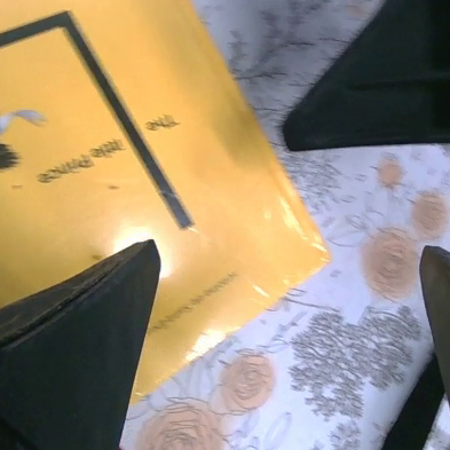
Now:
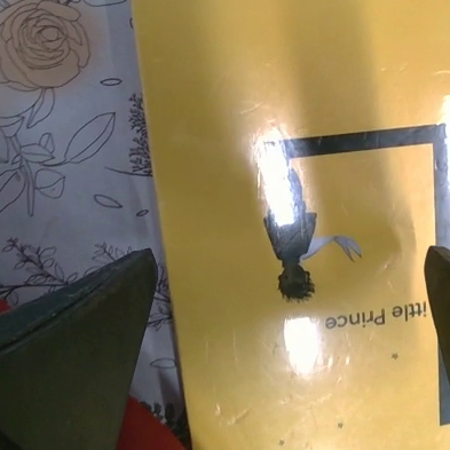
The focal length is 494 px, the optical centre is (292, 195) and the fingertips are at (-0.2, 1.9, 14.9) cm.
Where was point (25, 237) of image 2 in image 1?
out of view
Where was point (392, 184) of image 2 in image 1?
[45, 64]
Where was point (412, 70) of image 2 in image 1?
out of view
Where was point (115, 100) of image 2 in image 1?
out of view
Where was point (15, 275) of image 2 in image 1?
out of view
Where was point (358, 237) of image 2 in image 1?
[36, 108]
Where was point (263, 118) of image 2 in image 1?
out of view
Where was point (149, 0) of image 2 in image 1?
out of view
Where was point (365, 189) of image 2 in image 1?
[24, 72]
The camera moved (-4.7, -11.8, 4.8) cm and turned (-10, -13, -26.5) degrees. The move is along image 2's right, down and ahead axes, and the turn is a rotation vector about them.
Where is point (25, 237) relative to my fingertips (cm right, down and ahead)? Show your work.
Same point in image 1: out of view, so can't triangulate
Estimated depth ≈ 15.3 cm
Right of the camera = (x - centre x) × depth / focal length = (25 - 292) × 15.3 / 494 = -8.3 cm
Down from the camera = (y - centre y) × depth / focal length = (237 - 195) × 15.3 / 494 = 1.3 cm
From the fingertips = (right, down, depth) - fingertips = (-8.3, 1.3, 15.3) - (-0.2, 1.9, 14.9) = (-8.1, -0.6, 0.4) cm
Is that point where the fingertips would close? no
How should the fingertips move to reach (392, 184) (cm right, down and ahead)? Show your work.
Same point in image 1: (45, 64)
Lens distortion: small
Without the rotation = (45, 64) rotated by (10, 13, 26.5) degrees = (258, -93)
Parallax in y = -93 - 184 = -277 px
Pixels from centre = -93 - 195 = -288 px
Depth = (focal length × move down - pixels from centre × move ahead) / parallax = (494 × (-11.8) - (-288) × 4.8) / (-277) = (-5829.2 - (-1382.4)) / (-277) = -4446.8 / (-277) = 16.1 cm
Right of the camera = (x - centre x) × depth / focal length = (392 - 292) × 16.1 / 494 = 3.3 cm
Down from the camera = (y - centre y) × depth / focal length = (184 - 195) × 16.1 / 494 = -0.4 cm
From the fingertips = (right, down, depth) - fingertips = (3.3, -0.4, 16.1) - (-0.2, 1.9, 14.9) = (3.5, -2.3, 1.2) cm
Is that point where the fingertips would close? no
